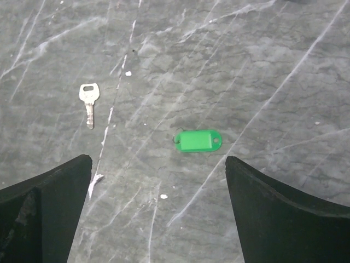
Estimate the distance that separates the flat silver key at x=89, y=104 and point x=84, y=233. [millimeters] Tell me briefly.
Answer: roughly 153 mm
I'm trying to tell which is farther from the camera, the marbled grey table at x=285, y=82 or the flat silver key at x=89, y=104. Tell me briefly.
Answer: The flat silver key is the farther one.
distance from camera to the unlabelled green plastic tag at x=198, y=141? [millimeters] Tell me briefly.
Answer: It's 248 mm away.
